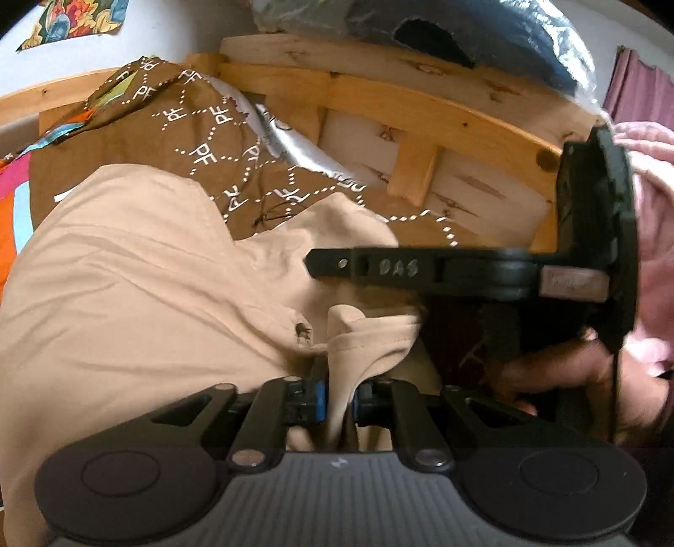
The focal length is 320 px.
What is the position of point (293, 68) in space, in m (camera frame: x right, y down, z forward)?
(-0.077, -0.348, 0.396)

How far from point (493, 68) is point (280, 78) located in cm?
32.2

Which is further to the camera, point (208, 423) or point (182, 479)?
point (208, 423)

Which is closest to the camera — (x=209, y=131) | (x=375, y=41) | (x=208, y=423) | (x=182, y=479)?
(x=182, y=479)

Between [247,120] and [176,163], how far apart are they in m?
0.153

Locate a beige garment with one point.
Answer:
(126, 269)

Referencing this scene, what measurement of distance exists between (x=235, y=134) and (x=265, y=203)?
0.141 metres

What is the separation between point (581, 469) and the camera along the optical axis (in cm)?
4.4

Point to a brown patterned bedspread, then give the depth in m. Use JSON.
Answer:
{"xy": [236, 168], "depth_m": 0.335}

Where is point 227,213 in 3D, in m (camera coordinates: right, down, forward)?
(-0.118, -0.079, 0.299)

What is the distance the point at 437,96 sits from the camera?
0.999 feet

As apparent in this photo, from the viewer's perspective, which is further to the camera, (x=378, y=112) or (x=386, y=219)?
(x=378, y=112)

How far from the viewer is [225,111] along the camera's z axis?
1.190 feet

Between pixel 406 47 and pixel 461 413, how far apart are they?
385 mm

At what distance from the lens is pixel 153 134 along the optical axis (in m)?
0.325

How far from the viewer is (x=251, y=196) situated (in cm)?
32.1

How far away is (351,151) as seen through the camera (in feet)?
1.372

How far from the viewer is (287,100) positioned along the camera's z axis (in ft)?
1.380

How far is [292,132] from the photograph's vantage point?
40.4 cm
